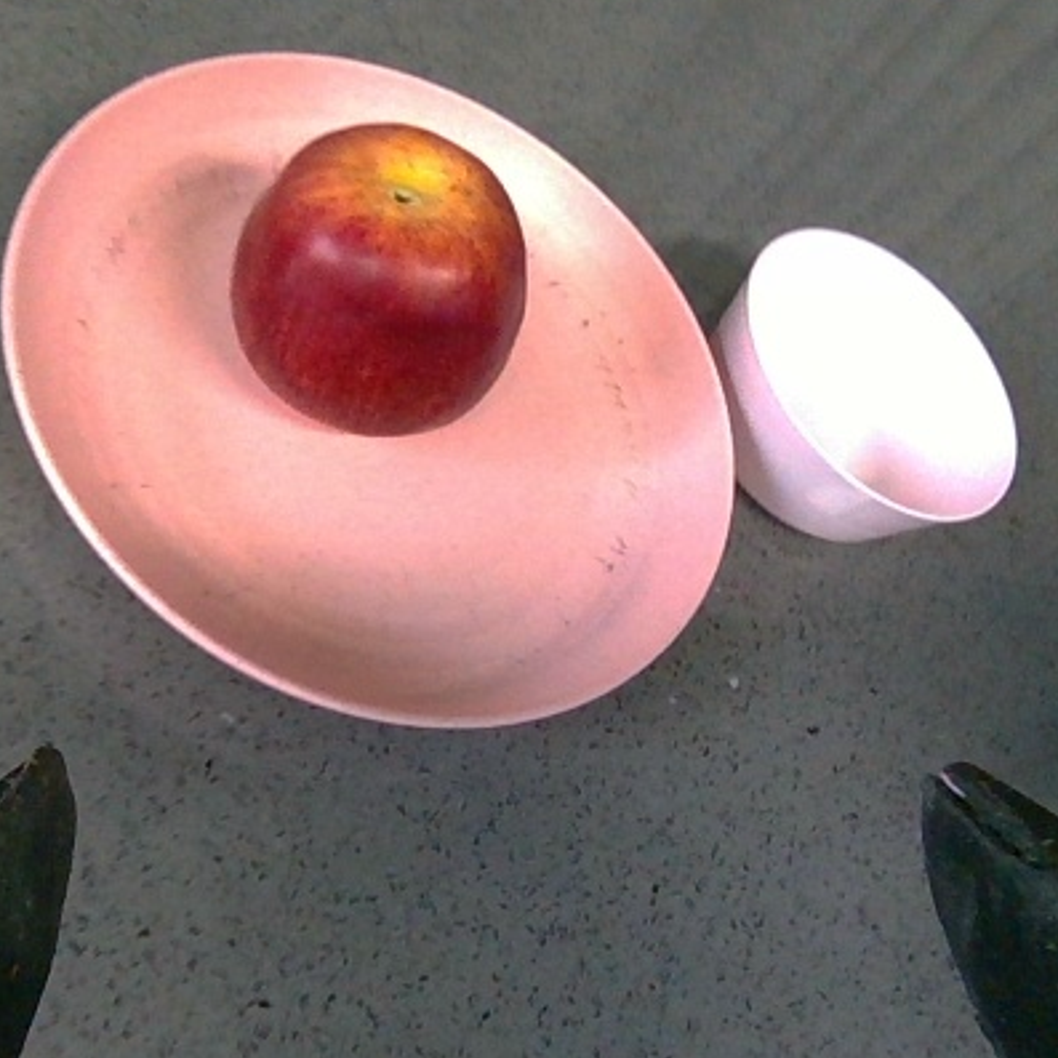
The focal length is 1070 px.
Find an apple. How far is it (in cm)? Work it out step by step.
Location: (382, 251)
Endpoints: (379, 123), (379, 433)
Size in pixels = 433 − 123 = 310 px
True size ≈ 8.0 cm
Depth = focal length × true size ÷ size in pixels = 1070 × 8.0 ÷ 310 = 27.6 cm
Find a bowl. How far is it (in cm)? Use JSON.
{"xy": [867, 398], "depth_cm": 41.1}
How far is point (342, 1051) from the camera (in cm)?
24.2
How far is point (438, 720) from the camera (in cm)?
25.6
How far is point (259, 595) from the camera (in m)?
0.280
